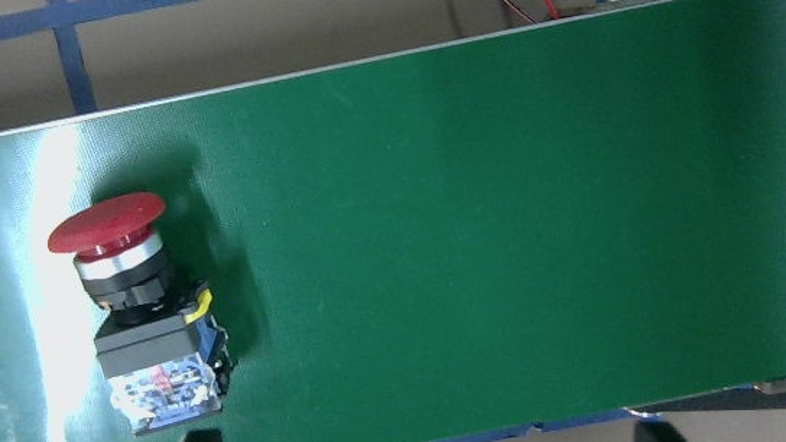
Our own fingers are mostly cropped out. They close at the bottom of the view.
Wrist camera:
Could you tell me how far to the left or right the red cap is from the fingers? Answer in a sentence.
The left-right offset of the red cap with respect to the end effector is 97 mm left.
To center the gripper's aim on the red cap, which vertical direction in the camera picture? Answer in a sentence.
Seen from the hand camera, aiming at the red cap calls for a shift up.
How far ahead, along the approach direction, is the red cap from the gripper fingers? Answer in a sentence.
Along where the gripper points, the separation between its tips and the red cap is 60 mm.
